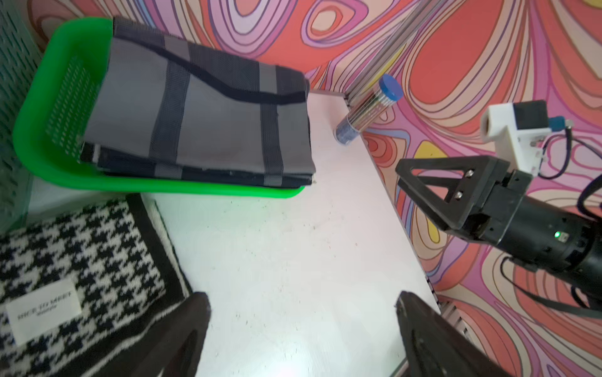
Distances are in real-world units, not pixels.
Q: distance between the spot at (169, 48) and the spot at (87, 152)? Roughly 163 millimeters.
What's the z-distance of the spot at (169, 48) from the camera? Roughly 290 millimeters.
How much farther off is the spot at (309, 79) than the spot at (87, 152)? Roughly 428 millimeters.
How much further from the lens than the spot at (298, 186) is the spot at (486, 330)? Roughly 204 millimeters.
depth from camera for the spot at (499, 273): Roughly 531 millimeters.
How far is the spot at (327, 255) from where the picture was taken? Roughly 473 millimeters.
